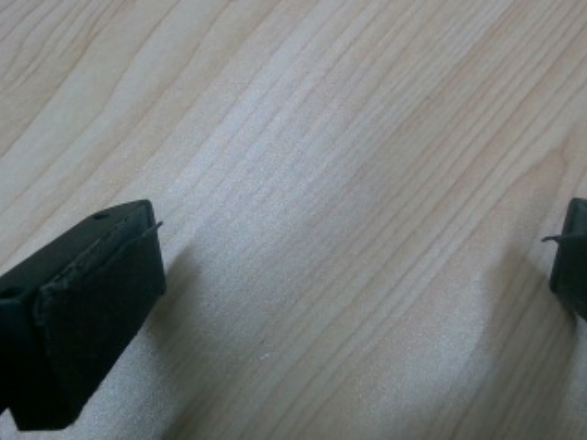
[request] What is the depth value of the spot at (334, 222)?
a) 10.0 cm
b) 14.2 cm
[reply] a) 10.0 cm
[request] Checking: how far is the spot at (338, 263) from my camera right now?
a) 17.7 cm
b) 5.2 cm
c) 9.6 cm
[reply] c) 9.6 cm
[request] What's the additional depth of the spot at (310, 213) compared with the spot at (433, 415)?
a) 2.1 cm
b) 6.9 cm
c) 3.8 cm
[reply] a) 2.1 cm
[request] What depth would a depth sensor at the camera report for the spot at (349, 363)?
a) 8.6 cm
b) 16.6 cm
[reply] a) 8.6 cm
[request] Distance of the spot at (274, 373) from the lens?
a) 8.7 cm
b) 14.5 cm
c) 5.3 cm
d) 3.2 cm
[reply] a) 8.7 cm
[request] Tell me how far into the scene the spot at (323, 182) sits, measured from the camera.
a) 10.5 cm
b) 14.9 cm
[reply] a) 10.5 cm
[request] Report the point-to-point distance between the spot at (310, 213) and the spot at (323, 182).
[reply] 1.0 cm
